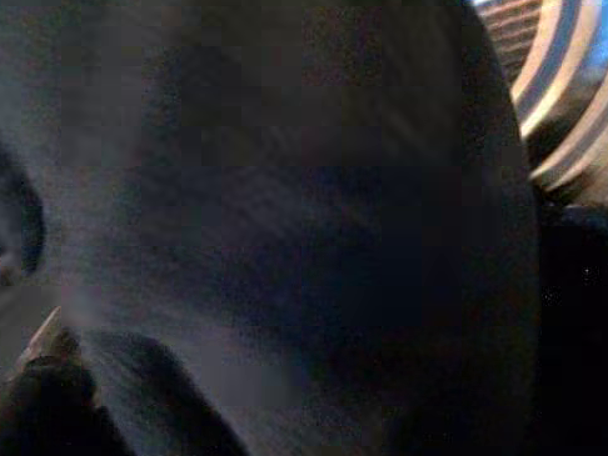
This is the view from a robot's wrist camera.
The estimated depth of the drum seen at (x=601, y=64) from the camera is 39.4 cm.
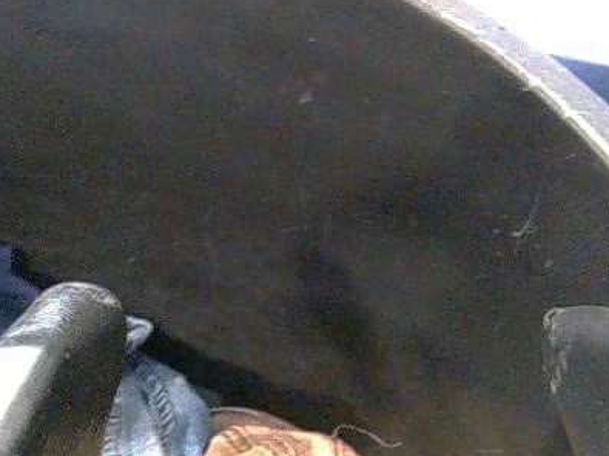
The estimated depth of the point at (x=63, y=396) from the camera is 6.8 cm.
